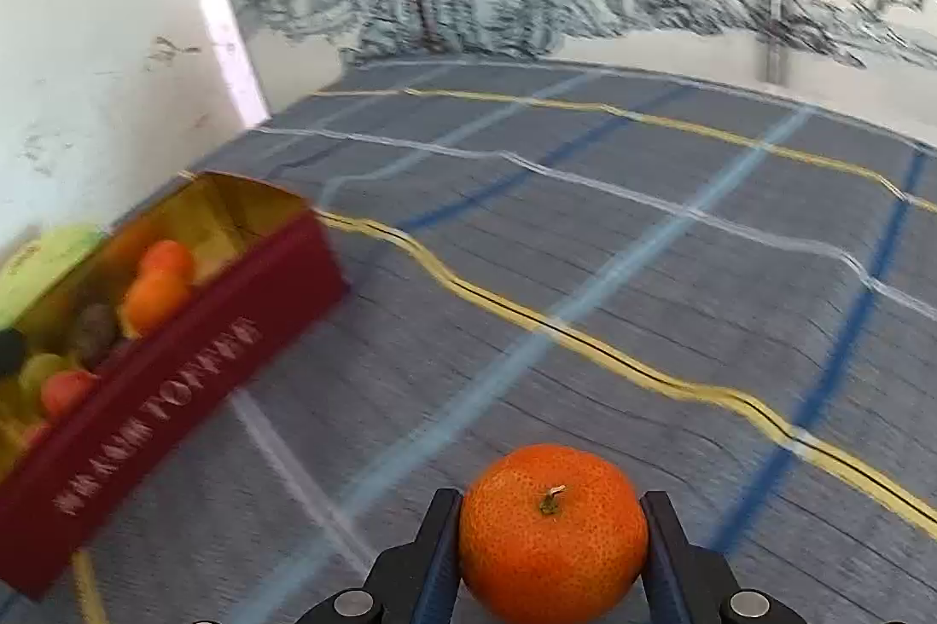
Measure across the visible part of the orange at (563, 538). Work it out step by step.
Actual size ≈ 3.7 cm
Endpoints: (459, 538), (647, 538)
Apparent size = 647 − 459 = 188 px
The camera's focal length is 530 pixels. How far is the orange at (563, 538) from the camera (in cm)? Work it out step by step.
Depth = focal length × actual size ÷ apparent size = 530 × 3.7 ÷ 188 = 10.4 cm
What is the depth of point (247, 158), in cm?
44.2
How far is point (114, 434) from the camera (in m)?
0.16
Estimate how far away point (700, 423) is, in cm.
16.6
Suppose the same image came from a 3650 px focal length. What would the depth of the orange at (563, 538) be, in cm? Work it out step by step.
Depth = focal length × actual size ÷ apparent size = 3650 × 3.7 ÷ 188 = 71.8 cm
